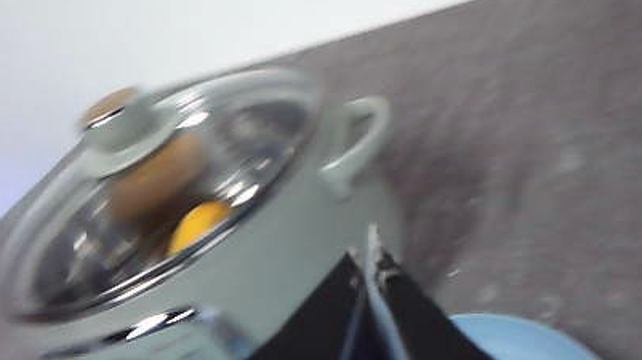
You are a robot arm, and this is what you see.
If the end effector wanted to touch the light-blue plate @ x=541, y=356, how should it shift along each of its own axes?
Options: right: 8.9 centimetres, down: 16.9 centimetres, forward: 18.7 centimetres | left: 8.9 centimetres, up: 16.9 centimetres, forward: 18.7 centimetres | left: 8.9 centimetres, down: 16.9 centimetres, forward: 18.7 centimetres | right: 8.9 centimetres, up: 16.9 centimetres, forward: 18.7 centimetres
right: 8.9 centimetres, down: 16.9 centimetres, forward: 18.7 centimetres
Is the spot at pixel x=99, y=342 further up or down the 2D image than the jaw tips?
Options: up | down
down
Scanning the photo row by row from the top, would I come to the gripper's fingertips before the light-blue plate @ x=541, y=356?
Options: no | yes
yes
